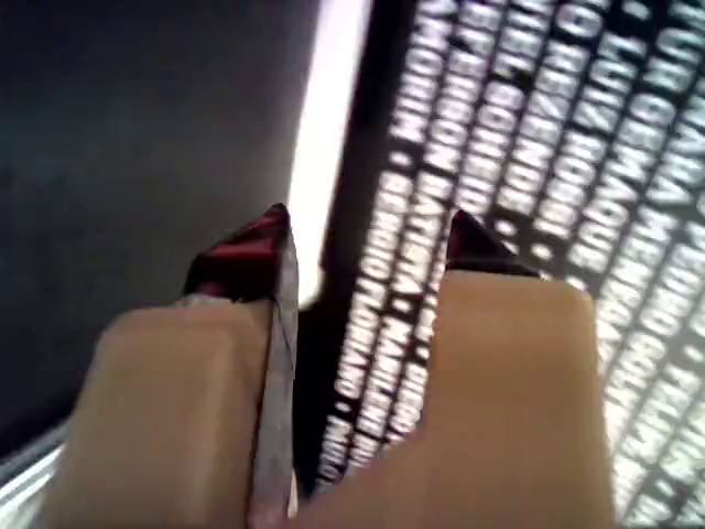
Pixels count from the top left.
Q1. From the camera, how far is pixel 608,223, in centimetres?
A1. 54.0 centimetres

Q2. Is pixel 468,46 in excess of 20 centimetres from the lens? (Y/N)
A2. Y

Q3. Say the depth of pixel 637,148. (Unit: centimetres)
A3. 50.6 centimetres

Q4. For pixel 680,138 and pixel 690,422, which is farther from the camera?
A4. Pixel 690,422

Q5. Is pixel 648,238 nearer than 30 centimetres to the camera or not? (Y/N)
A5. N

